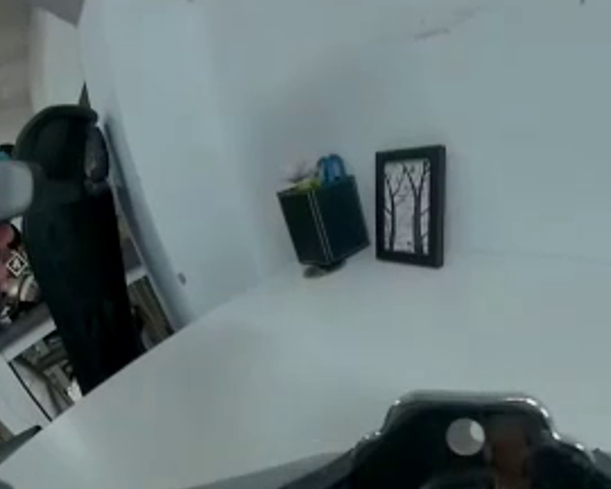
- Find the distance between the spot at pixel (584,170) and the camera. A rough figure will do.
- Measured from the camera, the spot at pixel (584,170) is 268 mm away.
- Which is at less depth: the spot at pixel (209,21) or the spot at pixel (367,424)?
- When the spot at pixel (209,21) and the spot at pixel (367,424) are compared by distance to the camera, the closer is the spot at pixel (367,424).
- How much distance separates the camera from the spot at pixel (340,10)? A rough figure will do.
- The distance between the camera and the spot at pixel (340,10) comes out to 454 mm.
